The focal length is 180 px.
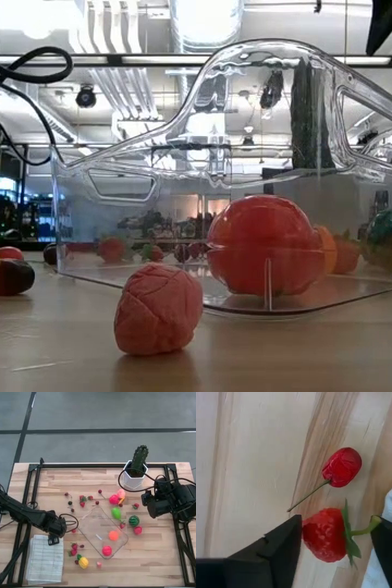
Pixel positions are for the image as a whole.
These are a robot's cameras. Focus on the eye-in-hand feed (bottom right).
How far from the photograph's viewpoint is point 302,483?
11.9cm

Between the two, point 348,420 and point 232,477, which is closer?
point 348,420

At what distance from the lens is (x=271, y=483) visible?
123 mm

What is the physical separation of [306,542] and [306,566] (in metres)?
0.037

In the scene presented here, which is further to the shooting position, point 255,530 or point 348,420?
point 255,530

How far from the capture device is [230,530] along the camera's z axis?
13.7 centimetres

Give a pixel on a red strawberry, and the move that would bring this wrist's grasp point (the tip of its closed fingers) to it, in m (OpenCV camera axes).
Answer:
[323, 534], offset (-0.009, 0.007, -0.003)

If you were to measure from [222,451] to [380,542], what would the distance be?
111 millimetres

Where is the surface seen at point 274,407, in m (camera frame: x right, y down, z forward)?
(-0.011, -0.050, 0.110)

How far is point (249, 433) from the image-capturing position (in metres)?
0.116

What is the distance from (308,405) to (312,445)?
23 millimetres

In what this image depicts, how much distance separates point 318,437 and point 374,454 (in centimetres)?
3.7

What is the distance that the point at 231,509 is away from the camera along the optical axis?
133 mm

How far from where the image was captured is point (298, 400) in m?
0.106

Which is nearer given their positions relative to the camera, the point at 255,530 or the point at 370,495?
the point at 370,495

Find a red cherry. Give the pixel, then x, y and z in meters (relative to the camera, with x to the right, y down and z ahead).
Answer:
(342, 466), at (0.028, -0.013, 0.100)

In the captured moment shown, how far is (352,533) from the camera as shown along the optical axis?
0.358 ft

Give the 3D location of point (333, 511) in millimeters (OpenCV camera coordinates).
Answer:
(25, 14, 110)

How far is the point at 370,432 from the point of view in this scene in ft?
0.340
